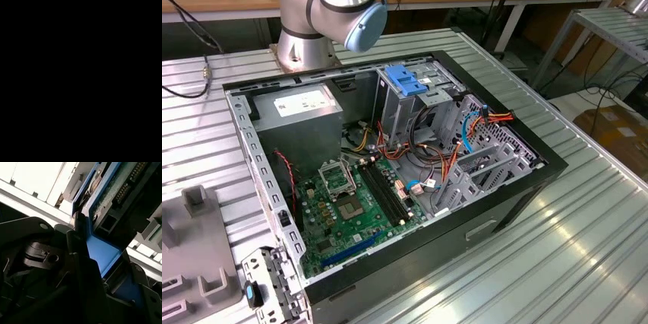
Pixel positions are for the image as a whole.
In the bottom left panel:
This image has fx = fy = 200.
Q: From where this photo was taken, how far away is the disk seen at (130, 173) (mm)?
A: 119
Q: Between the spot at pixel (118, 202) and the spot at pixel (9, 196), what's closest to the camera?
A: spot at pixel (118, 202)
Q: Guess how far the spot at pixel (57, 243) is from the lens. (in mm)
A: 115
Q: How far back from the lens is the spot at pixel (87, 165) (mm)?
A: 300
